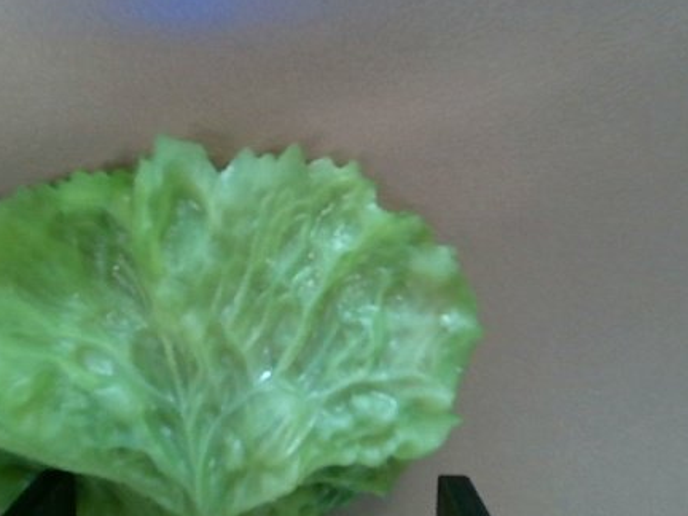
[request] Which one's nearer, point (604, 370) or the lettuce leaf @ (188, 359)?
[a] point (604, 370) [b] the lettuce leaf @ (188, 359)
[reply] [b]
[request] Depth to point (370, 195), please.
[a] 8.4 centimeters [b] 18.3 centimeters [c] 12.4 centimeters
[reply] [c]
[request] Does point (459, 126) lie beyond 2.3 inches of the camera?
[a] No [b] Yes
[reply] [b]
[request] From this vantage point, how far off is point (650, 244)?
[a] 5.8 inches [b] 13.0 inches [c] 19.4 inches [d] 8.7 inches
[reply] [a]
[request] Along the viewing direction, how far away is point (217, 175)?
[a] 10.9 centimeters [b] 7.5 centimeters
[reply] [a]
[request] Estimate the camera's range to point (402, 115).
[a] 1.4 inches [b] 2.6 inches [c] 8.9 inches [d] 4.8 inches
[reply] [d]
